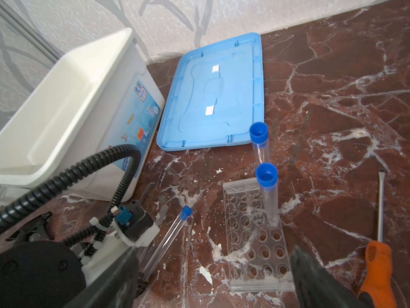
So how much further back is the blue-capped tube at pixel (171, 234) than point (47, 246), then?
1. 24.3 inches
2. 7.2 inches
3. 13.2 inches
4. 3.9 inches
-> 2
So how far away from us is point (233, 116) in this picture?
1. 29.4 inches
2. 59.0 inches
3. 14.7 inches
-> 3
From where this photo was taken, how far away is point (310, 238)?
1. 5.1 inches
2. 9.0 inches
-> 2
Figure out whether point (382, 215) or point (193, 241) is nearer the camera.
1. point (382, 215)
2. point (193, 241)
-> 1
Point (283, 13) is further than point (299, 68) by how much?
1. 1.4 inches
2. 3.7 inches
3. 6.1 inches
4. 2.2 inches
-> 2
